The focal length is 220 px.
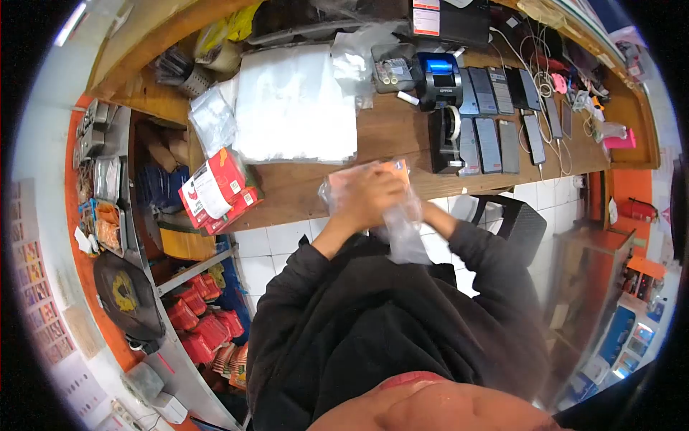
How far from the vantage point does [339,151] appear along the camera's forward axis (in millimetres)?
531

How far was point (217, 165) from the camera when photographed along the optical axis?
0.42 meters

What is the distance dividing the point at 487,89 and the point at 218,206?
2.646 ft

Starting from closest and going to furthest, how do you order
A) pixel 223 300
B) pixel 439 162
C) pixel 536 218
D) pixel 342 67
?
pixel 342 67 → pixel 439 162 → pixel 536 218 → pixel 223 300

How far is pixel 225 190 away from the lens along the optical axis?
427 mm

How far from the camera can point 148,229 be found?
1.11m

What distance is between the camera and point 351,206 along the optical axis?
1.235 feet

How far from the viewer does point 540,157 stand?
1.741 feet

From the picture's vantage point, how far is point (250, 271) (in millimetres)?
1447

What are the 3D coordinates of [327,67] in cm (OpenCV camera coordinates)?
(-5.8, -35.8, 47.1)

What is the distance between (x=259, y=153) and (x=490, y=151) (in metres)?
0.64

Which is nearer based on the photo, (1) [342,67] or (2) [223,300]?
(1) [342,67]

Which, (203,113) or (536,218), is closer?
(203,113)

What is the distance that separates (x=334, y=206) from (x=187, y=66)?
0.56 meters

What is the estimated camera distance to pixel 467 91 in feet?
1.68

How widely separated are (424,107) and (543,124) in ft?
1.68

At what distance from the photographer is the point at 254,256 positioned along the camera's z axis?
151.1cm

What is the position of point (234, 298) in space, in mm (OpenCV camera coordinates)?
(-818, 622, 1318)

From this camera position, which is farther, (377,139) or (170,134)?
(170,134)

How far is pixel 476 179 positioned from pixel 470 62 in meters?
0.37

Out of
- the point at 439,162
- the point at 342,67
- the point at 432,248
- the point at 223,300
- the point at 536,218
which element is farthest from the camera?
the point at 223,300

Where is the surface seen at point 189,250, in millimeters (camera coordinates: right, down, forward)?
(-990, 248, 1088)

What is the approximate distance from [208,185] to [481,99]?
0.76m
